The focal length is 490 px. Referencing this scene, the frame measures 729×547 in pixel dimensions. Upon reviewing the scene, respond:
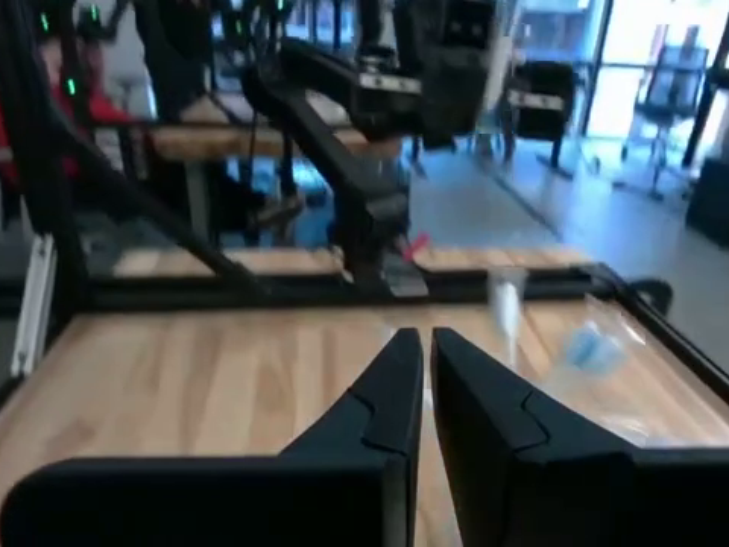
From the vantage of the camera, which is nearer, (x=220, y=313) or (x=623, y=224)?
(x=220, y=313)

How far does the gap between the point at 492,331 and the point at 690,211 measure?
10.619ft

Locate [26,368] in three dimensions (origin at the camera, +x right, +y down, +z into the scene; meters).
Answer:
(-0.350, 0.099, 0.526)

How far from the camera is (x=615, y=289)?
0.678 metres

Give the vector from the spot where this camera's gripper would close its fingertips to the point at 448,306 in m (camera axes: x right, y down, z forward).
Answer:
(0.099, 0.026, 0.556)

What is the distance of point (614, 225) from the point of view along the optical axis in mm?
3144

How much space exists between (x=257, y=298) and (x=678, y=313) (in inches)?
88.09

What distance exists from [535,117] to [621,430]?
306 mm

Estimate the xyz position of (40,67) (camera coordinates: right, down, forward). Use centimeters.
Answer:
(-32.5, -20.6, 50.5)

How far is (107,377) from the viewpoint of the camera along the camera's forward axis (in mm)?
522

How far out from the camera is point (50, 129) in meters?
0.523

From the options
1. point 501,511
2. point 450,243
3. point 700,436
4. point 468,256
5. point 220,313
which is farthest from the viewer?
point 450,243

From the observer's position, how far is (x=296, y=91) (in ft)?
2.167

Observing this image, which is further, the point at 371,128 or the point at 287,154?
the point at 287,154

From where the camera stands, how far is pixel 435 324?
622 mm

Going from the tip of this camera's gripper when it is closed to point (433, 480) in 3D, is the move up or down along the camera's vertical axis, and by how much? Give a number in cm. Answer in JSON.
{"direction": "down", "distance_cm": 15.6}

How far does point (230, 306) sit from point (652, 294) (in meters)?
0.569

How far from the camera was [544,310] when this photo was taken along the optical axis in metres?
0.657

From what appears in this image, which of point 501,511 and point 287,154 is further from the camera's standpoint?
point 287,154

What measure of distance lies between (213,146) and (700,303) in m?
2.284

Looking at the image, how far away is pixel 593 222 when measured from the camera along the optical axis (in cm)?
318.8

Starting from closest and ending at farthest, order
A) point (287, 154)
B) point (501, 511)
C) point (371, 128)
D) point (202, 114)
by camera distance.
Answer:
point (501, 511) < point (371, 128) < point (287, 154) < point (202, 114)

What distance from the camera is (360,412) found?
6.8 cm

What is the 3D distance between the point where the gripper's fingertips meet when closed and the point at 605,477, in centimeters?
6.8

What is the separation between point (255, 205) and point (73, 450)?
5.174 feet

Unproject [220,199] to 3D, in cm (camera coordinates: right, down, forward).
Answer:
(-48.4, -25.0, 169.6)

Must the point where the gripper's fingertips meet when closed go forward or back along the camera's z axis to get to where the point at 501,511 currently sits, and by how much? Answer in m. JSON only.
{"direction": "back", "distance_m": 0.044}
